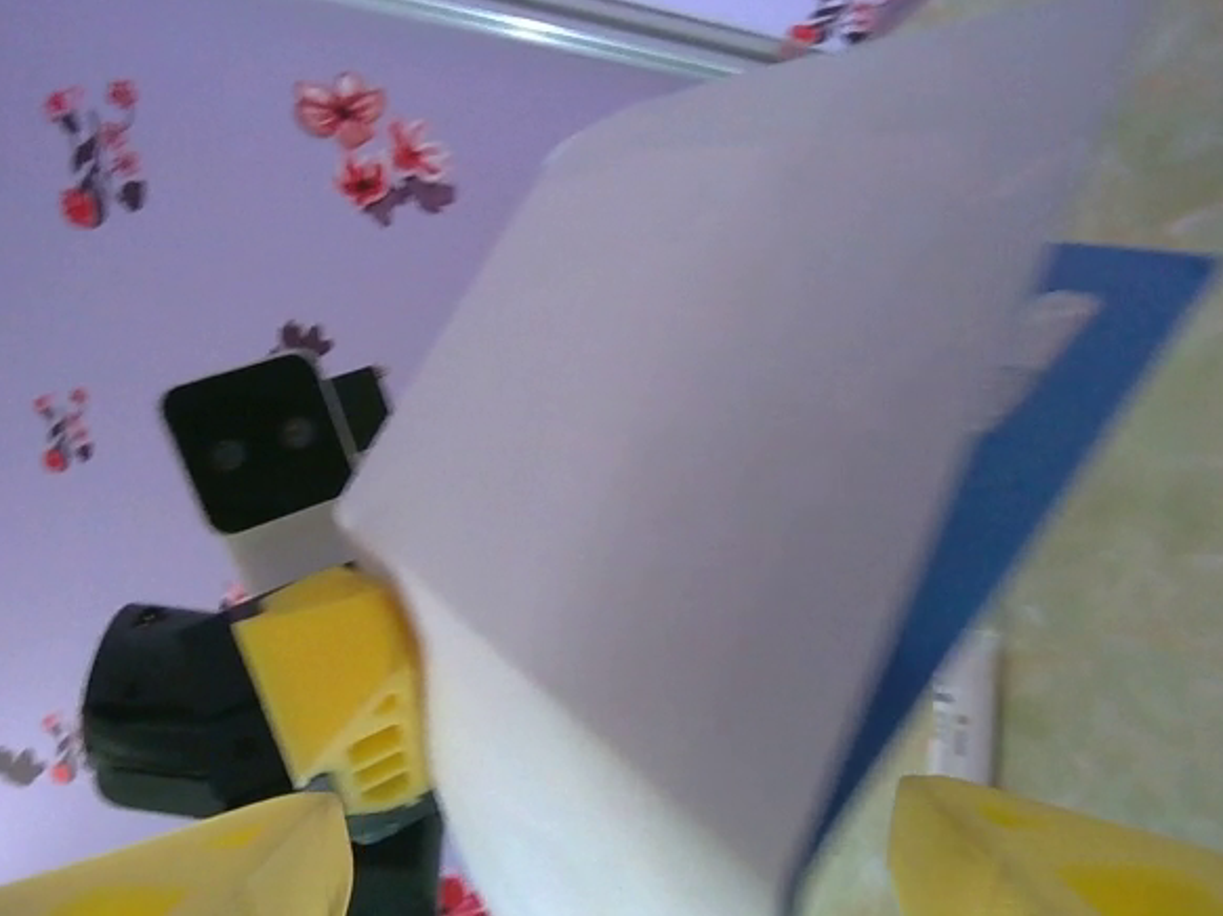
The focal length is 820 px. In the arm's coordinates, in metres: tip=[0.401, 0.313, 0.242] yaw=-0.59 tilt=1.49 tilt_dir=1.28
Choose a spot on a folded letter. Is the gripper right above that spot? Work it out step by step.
Folded letter: at (723, 480)
Spot straight below the gripper: (619, 822)
Gap right in the image ≈ 0.034 m
Gap up in the image ≈ 0.024 m
Image right, in the arm's axes = (cos(yaw), sin(yaw)) = (cos(-0.59), sin(-0.59)) = (0.831, -0.556)
Image up, in the arm's axes = (-sin(yaw), cos(yaw)) = (0.556, 0.831)
Move = gap right · image right + gap up · image up = 0.034 · (0.831, -0.556) + 0.024 · (0.556, 0.831) = (0.042, 0.001) m
Goal = tip + move = (0.401, 0.313) + (0.042, 0.001) = (0.443, 0.314) m
Length of the move = √(0.042² + 0.001²) = 0.042 m
Lined up (within 0.02 m)? 0.042 ≥ 0.02, so no
